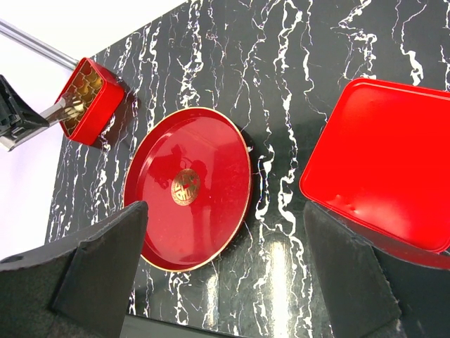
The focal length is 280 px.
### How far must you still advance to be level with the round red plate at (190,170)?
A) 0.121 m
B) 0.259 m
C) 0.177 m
B

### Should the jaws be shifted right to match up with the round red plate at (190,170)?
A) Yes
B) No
B

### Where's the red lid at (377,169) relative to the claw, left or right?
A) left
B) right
B

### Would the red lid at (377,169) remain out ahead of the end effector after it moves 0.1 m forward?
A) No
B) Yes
B

